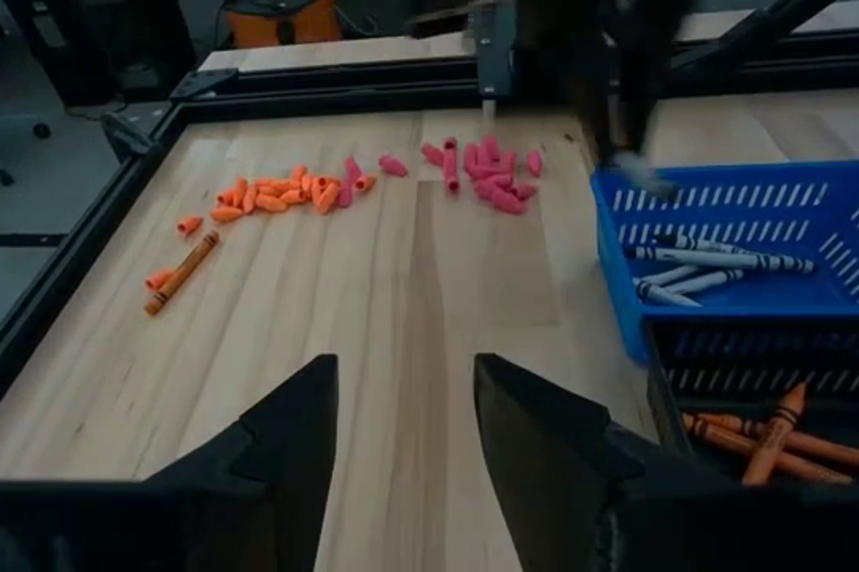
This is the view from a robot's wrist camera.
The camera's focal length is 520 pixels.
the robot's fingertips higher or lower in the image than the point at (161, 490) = Higher
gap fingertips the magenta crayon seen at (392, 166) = 34cm
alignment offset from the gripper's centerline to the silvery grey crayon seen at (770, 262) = Right by 23cm / down by 3cm
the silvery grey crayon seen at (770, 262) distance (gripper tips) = 30cm
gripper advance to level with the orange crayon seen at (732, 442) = 10cm
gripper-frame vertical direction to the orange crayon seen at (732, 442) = Down
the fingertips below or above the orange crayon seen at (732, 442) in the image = Above
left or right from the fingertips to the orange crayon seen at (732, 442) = Right
